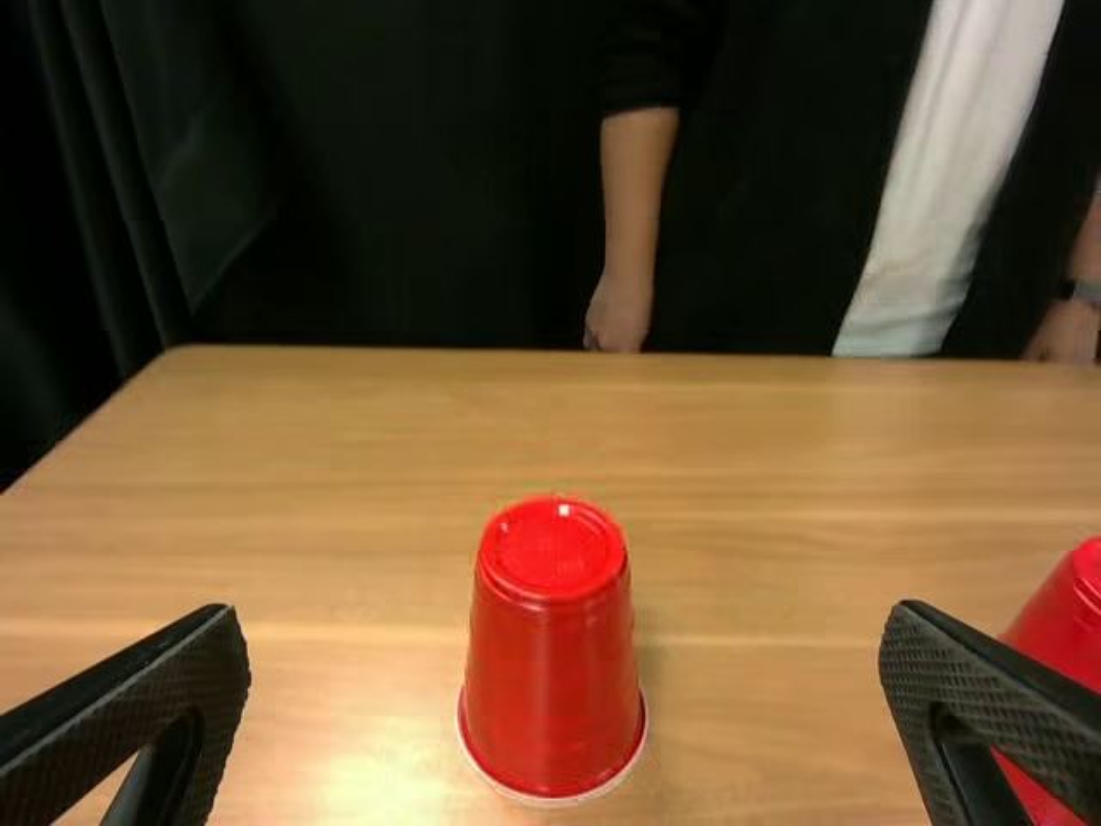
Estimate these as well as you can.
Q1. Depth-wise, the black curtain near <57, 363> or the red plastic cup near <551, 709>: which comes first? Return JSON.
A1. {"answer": "red plastic cup"}

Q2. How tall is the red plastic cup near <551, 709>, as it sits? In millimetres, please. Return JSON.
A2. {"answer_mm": 112}

